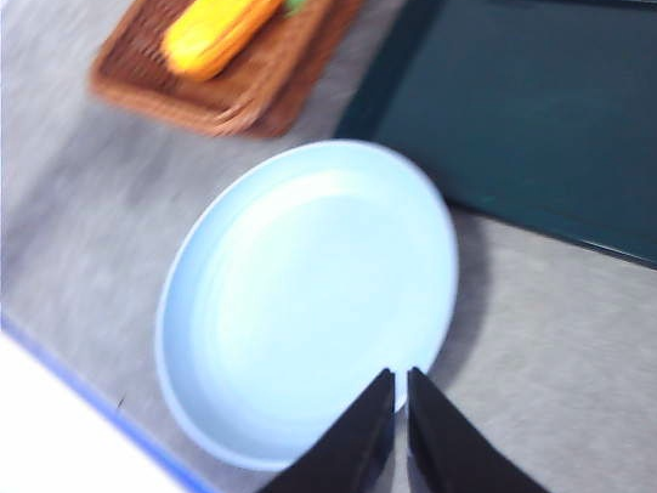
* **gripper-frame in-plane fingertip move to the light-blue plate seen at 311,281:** left 2.2 inches, down 2.8 inches
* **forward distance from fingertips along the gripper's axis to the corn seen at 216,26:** 13.8 inches
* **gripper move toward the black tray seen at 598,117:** right 4.4 inches, up 1.2 inches, forward 8.4 inches
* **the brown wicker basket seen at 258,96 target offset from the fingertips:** left 3.5 inches, up 1.5 inches, forward 10.0 inches
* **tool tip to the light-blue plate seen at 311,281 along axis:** 8.4 inches
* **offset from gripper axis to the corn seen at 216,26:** left 5.5 inches, up 3.2 inches
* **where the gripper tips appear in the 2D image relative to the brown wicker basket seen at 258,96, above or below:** below
